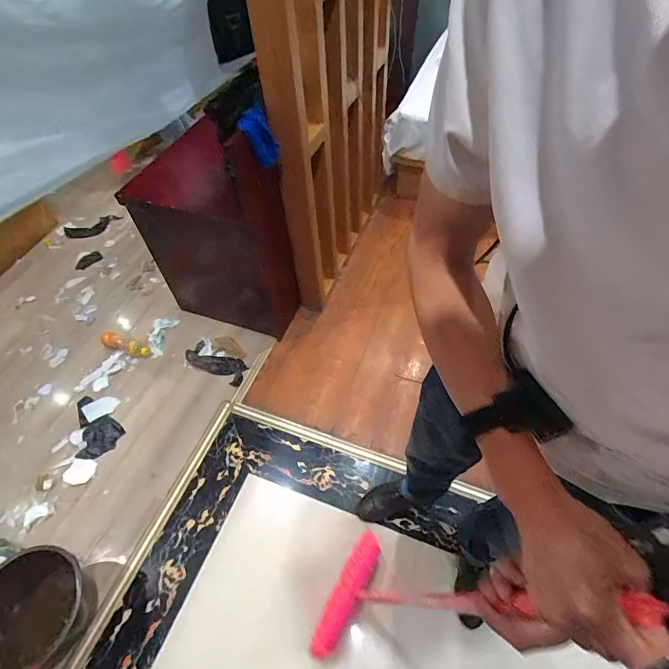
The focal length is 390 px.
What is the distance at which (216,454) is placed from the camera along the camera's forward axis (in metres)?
1.39

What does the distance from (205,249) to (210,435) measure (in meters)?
0.70

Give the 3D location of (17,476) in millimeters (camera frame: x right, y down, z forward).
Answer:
(-1081, 485, 1340)

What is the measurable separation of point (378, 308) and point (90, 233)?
1.54 metres

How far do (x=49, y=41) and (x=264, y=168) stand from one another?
0.66m

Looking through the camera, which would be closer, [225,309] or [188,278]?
[188,278]

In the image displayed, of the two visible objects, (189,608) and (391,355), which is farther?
(391,355)

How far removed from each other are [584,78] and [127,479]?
157.0 centimetres

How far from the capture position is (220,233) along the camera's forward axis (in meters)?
1.45

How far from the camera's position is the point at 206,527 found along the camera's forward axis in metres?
1.26

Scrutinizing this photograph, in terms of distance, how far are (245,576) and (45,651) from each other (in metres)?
0.52

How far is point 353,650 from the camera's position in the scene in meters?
1.04

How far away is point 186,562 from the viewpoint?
1.20 metres

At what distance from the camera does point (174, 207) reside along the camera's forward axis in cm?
123.8

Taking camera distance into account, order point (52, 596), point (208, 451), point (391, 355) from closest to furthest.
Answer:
point (52, 596) → point (208, 451) → point (391, 355)

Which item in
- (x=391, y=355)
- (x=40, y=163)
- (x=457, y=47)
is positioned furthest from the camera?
(x=391, y=355)

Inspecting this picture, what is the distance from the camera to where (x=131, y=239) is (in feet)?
6.79

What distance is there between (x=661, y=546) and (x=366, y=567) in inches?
39.56

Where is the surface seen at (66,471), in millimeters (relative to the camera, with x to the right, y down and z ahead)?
(-926, 473, 1358)

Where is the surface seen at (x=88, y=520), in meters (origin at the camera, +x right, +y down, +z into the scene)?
(-0.794, 0.600, 1.272)

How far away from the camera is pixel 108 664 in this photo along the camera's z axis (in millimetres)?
1055

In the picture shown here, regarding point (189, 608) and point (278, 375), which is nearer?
point (189, 608)

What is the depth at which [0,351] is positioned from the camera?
1.73 metres
